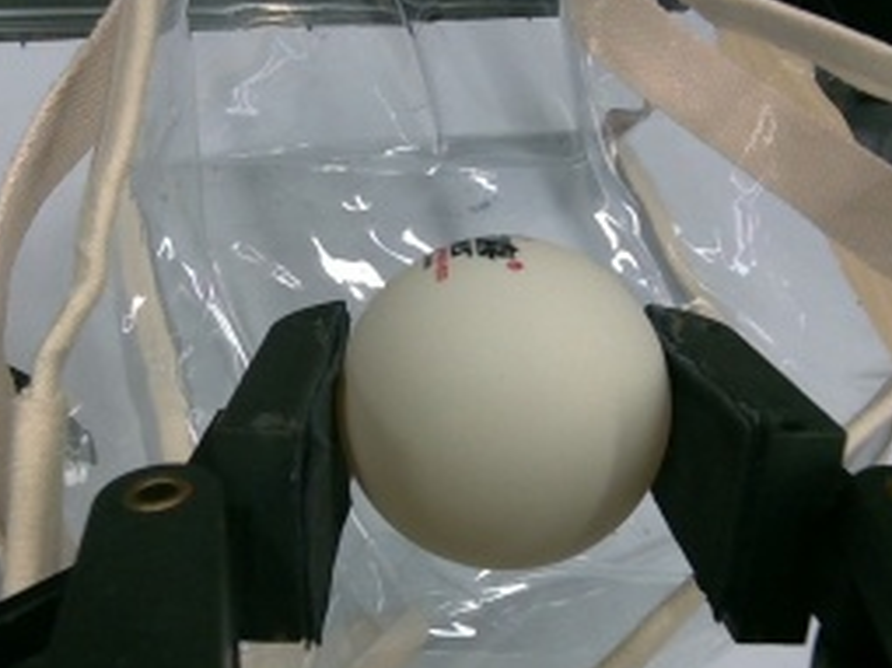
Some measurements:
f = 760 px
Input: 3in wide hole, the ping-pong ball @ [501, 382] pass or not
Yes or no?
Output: Yes
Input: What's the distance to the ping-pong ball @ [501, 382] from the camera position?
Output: About 8.1cm
